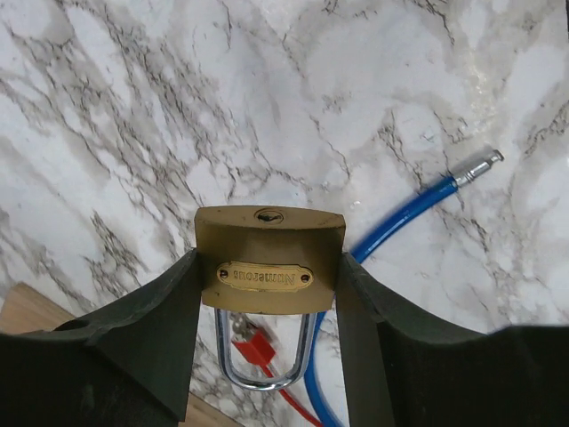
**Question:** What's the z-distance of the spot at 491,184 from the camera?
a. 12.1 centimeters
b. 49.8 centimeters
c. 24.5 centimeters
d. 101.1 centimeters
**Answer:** c

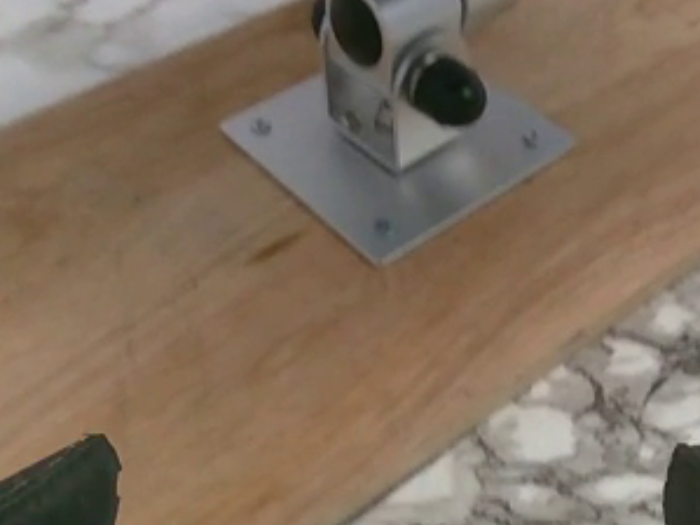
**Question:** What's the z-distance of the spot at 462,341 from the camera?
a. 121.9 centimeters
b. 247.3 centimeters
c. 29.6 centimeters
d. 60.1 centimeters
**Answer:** c

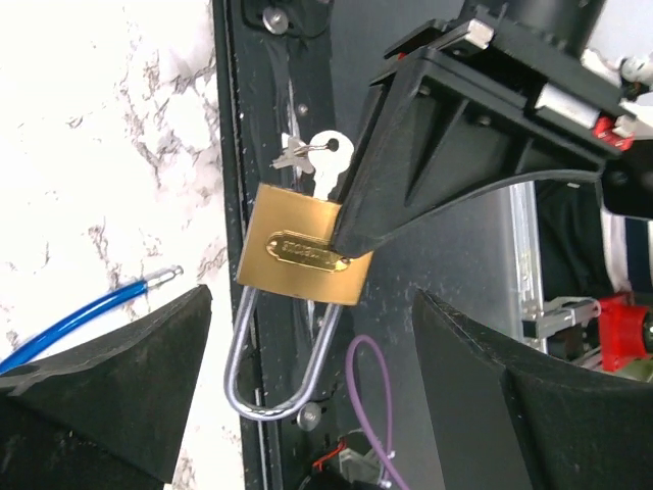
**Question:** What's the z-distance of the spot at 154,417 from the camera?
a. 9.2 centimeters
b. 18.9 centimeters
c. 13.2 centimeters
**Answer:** a

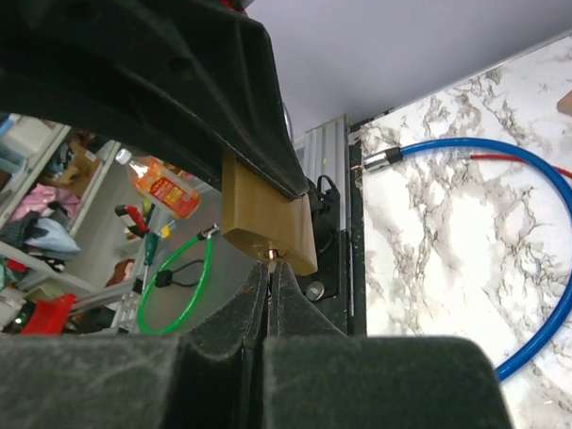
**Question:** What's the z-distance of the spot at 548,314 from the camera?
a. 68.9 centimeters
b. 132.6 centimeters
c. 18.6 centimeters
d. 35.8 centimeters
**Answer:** d

